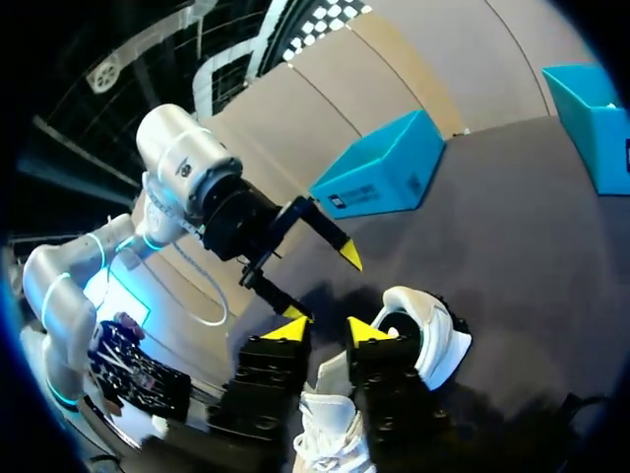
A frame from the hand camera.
1. How far would I have to move to get from pixel (409, 77) to pixel (268, 254) in a straight line?
[A] 237.2 centimetres [B] 440.7 centimetres
[A]
2. I'd like the distance from the camera to pixel (268, 254).
[A] 11.6 centimetres [B] 23.4 centimetres [C] 5.8 centimetres [D] 47.0 centimetres
[B]
3. For pixel (368, 136) and pixel (433, 362), whose distance to the camera is larger?
[A] pixel (433, 362) [B] pixel (368, 136)
[B]
4. Depth to pixel (360, 183), please.
[A] 28.8 centimetres [B] 48.8 centimetres
[B]
5. Depth comparison between pixel (478, 306) and pixel (409, 77): which is farther?
[A] pixel (478, 306) [B] pixel (409, 77)
[B]
